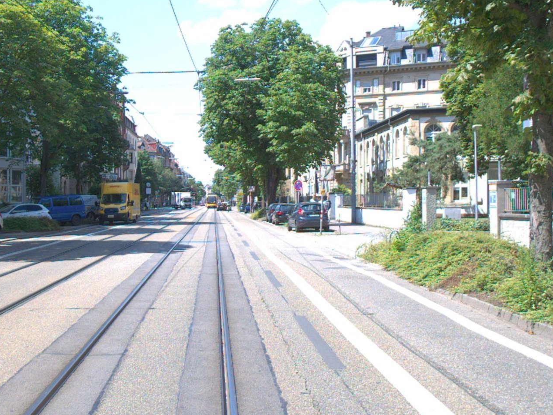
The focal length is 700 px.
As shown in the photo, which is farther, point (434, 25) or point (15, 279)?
point (15, 279)

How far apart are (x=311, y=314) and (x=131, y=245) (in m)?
15.1

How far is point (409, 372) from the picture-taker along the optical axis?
6514mm

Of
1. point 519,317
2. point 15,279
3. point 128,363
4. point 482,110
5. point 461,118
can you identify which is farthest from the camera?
point 461,118

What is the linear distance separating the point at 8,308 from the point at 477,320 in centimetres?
657

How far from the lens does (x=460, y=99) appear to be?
43739mm

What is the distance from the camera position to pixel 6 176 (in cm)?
5965

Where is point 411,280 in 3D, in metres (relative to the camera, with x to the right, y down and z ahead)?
(2.71, 1.41, 14.42)

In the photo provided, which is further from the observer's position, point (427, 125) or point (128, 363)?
point (427, 125)

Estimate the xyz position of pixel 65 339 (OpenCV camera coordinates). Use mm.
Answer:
(-2328, 1383, 7628)

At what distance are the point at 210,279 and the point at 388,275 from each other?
4088mm

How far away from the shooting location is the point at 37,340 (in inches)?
295

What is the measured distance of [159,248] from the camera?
73.2 ft

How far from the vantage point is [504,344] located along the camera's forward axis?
8.04m

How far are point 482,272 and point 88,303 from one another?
6668mm

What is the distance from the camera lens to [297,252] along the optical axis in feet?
71.7

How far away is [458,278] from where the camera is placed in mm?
12757

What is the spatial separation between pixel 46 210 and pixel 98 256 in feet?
71.0

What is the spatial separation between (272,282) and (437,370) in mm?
6617

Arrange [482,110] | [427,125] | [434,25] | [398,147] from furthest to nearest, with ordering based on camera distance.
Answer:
[398,147] > [427,125] > [482,110] > [434,25]

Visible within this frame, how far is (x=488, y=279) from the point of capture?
12.0m

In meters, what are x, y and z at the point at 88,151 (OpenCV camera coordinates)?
(-15.32, -4.34, 56.21)
